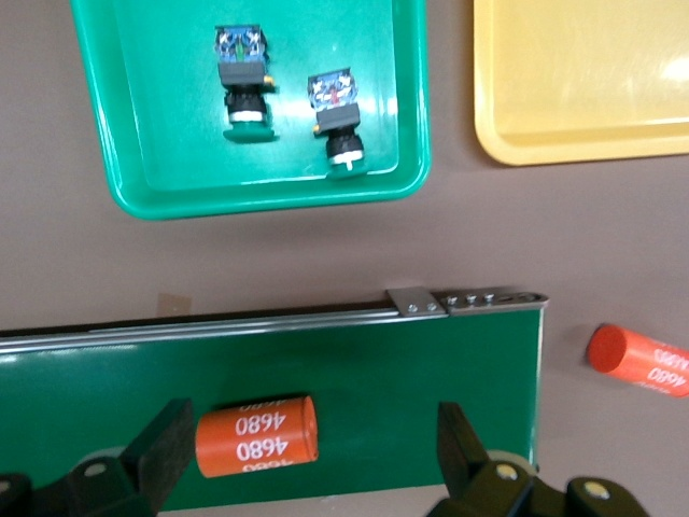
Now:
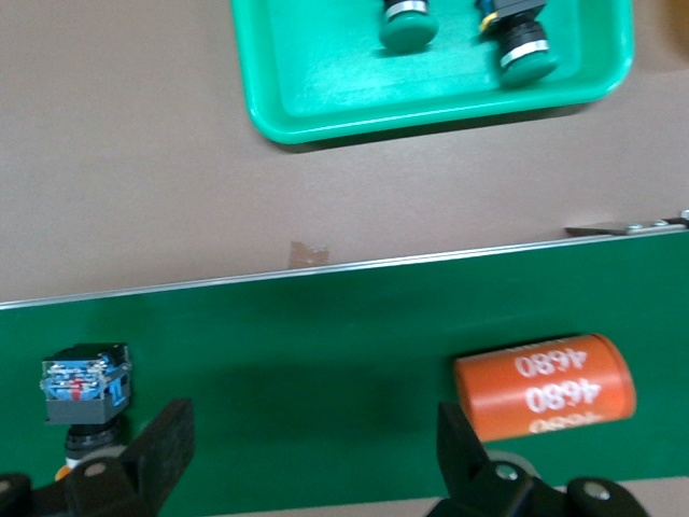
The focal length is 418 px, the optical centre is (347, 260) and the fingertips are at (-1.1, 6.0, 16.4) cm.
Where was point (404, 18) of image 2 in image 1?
[243, 127]
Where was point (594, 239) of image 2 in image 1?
[372, 319]
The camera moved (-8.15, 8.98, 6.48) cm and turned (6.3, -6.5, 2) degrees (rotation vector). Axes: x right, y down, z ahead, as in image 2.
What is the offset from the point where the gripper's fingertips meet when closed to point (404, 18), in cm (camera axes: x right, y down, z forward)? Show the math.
Match in image 1: (243, 127)
Lens distortion: small
Corrected for the turn = (243, 127) rotated by (-6.3, 6.5, -2) degrees = (291, 181)
Shift in y = 181 - 18 = 163 px
Pixels from centre = 181 - 260 = -79 px
Depth = (focal length * move down - pixels from centre * move ahead) / shift = (418 * 8.98 - (-79) * 6.48) / 163 = (3753.64 - (-511.92)) / 163 = 4265.56 / 163 = 26.2 cm
Right of the camera = (x - centre x) * depth / focal length = (404 - 347) * 26.2 / 418 = 3.6 cm
Down from the camera = (y - centre y) * depth / focal length = (18 - 260) * 26.2 / 418 = -15.2 cm
Offset = (right, down, depth) - fingertips = (3.6, -15.2, 26.2) - (-1.1, 6.0, 16.4) = (4.7, -21.2, 9.8) cm
Between the fingers? no
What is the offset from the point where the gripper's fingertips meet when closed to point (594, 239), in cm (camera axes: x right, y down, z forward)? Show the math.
Match in image 1: (372, 319)
Lens distortion: small
Corrected for the turn = (372, 319) rotated by (-6.3, 6.5, -2) degrees = (424, 366)
Shift in x = 424 - 594 = -170 px
Pixels from centre = 424 - 347 = 77 px
Depth = (focal length * move right - pixels from centre * move ahead) / shift = (418 * (-8.15) - 77 * 6.48) / (-170) = (-3406.7 - 498.96) / (-170) = -3905.66 / (-170) = 23.0 cm
Right of the camera ~ 13.8 cm
Down from the camera ~ -1.1 cm
Offset = (right, down, depth) - fingertips = (13.8, -1.1, 23.0) - (-1.1, 6.0, 16.4) = (14.9, -7.1, 6.6) cm
Between the fingers? no
